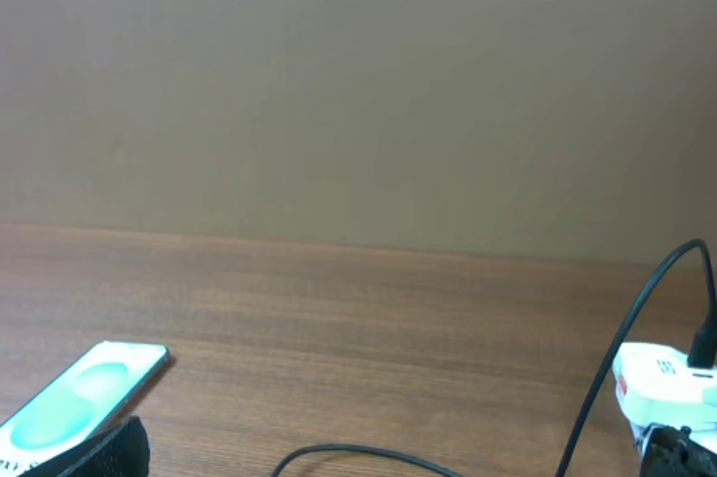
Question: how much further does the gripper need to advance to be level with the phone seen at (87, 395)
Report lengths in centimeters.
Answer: 22.7

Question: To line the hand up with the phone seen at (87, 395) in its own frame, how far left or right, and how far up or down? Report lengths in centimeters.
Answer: left: 22.9, down: 17.4

